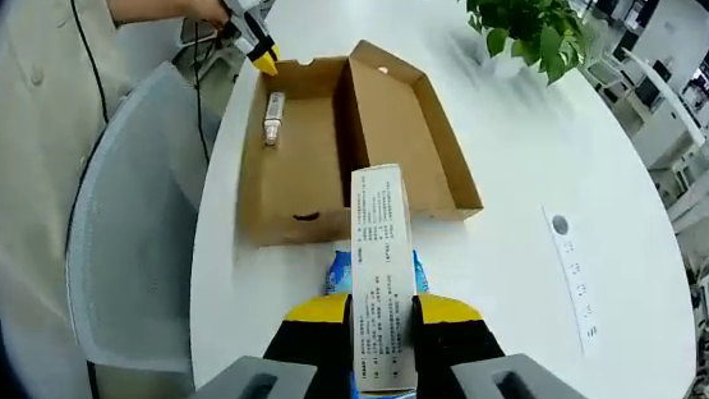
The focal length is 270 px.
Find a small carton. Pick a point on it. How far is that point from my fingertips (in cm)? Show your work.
Where the fingertips would meet: pixel (405, 286), depth ~ 12.8 cm
Small carton: pixel (383, 276), depth ~ 11.5 cm
Ahead = object depth - fingertip depth = 11.5 - 12.8 = -1.3 cm
Right of the fingertips ~ -1.1 cm
Down from the fingertips ~ -1.1 cm
Distance = sqrt(ahead**2 + right**2 + down**2) = sqrt((-1.3)**2 + (-1.1)**2 + (-1.1)**2) = 2.0 cm
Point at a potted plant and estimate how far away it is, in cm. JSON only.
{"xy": [523, 18], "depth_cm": 45.9}
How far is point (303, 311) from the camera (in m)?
0.09
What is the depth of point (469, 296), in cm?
32.5
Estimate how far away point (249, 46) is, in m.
0.35
